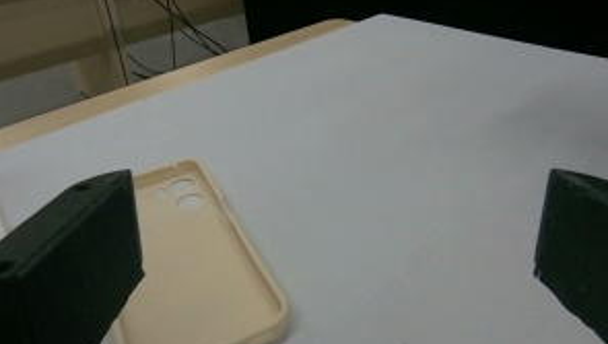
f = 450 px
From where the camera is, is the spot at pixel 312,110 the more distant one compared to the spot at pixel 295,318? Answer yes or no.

yes

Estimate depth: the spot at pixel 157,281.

10.4 in

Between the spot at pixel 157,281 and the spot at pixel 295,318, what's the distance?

3.4 in

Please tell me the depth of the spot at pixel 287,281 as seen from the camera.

10.3 in

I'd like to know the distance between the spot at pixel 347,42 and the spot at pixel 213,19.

54.7 in

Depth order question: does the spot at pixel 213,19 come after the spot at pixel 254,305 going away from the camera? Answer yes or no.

yes

